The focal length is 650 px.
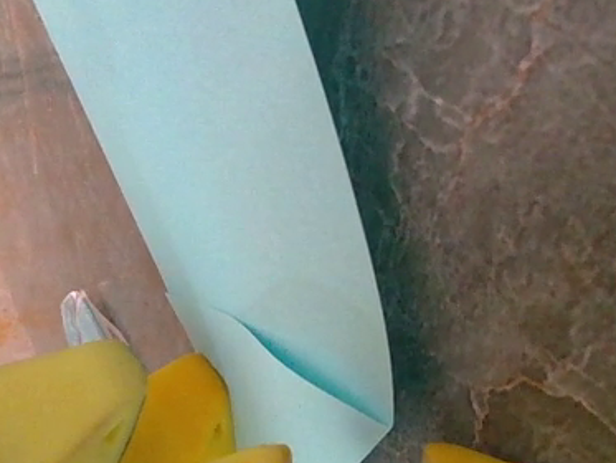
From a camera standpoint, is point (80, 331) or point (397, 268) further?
point (80, 331)

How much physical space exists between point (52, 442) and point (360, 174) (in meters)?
0.08

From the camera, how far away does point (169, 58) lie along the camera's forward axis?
0.12m

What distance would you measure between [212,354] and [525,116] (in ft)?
0.39

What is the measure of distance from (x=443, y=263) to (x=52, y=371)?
9.1cm

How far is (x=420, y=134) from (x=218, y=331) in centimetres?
8.9

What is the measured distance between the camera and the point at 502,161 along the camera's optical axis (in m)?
0.07

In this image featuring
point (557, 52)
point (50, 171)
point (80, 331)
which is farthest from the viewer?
point (80, 331)

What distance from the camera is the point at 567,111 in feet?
0.19

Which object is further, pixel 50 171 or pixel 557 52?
pixel 50 171

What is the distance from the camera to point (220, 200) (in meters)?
0.12

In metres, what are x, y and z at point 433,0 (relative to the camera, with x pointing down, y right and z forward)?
(-0.025, 0.014, 0.069)

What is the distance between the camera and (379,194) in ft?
0.29

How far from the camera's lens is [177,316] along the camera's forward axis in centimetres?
18.8

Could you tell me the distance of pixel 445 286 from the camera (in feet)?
0.27

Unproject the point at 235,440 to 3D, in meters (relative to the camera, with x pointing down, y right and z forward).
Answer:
(0.054, -0.019, 0.168)

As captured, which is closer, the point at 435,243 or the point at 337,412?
the point at 435,243

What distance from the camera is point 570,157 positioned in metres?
0.06

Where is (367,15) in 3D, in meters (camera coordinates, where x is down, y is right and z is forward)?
(-0.026, 0.007, 0.079)

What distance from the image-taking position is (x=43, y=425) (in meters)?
0.13

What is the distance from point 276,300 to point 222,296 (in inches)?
0.94

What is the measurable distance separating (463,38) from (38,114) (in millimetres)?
223

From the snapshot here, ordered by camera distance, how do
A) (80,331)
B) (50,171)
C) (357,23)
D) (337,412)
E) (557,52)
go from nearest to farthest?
(557,52) < (357,23) < (337,412) < (50,171) < (80,331)
